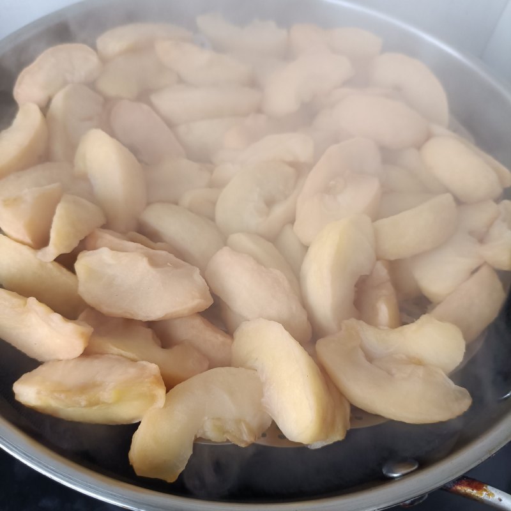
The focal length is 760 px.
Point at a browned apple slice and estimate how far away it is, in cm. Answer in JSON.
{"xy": [92, 389], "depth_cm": 30.8}
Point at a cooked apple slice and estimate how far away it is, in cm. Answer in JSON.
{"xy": [390, 382], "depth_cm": 33.2}
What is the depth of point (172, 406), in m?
0.317
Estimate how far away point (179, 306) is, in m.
0.340
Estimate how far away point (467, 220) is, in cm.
40.3
